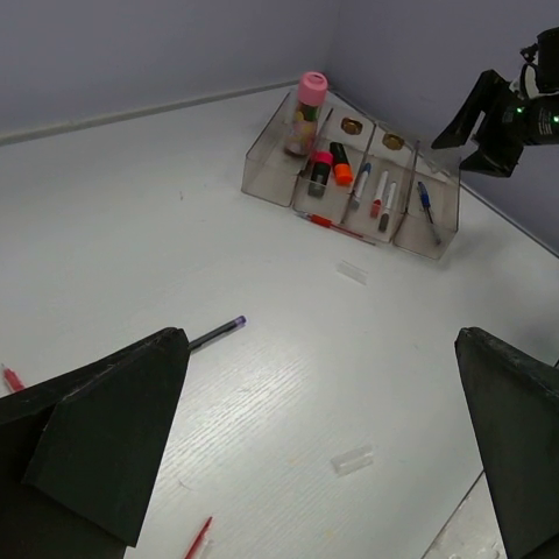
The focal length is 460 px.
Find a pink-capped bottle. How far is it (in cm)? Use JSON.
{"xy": [313, 84], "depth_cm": 67.2}
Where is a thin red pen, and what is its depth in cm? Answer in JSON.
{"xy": [197, 542], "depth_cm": 36.3}
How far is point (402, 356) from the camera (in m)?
0.544
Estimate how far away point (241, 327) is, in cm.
50.9
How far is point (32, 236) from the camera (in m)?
0.511
